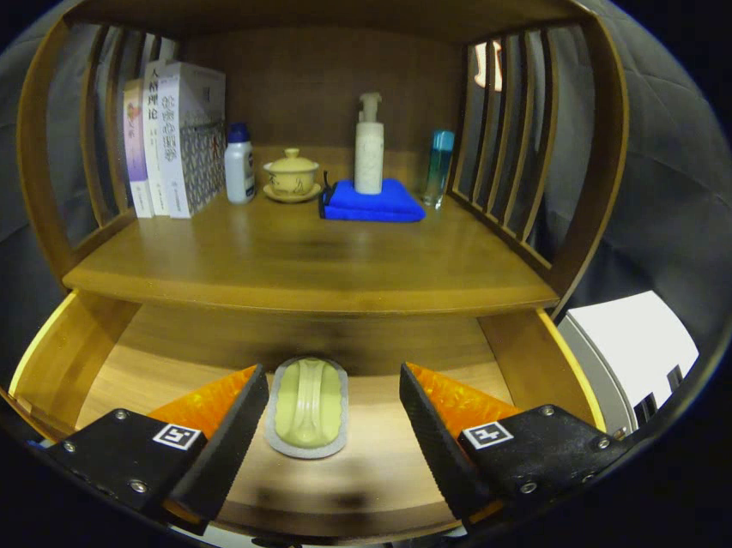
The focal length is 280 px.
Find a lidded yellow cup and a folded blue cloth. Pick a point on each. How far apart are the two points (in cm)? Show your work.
Lidded yellow cup: at (292, 174), depth ≈ 37.1 cm
Folded blue cloth: at (373, 201), depth ≈ 37.3 cm
Difference across the image ≈ 12.0 cm
Depth difference = 37.3 - 37.1 = 0.2 cm
Distance = sqrt(difference across the image^2 + depth difference^2) = sqrt(12.0^2 + 0.2^2) = 12.0 cm
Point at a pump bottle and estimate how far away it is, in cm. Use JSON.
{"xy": [368, 146], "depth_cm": 38.8}
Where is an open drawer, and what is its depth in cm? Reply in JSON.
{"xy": [118, 377], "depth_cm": 22.4}
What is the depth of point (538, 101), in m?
0.220
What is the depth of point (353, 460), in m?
0.180
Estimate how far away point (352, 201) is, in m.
0.370
